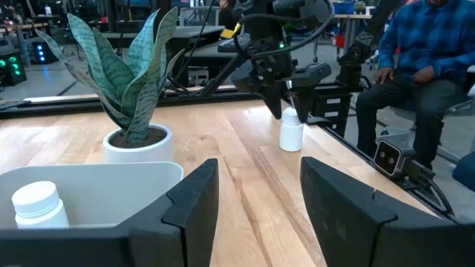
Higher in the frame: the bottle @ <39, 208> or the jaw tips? the jaw tips
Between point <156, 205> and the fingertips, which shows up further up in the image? the fingertips
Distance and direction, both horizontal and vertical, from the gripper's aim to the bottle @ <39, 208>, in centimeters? 19.3 centimeters to the left and 11.1 centimeters down
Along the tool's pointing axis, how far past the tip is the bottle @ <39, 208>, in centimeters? 11.2 centimeters
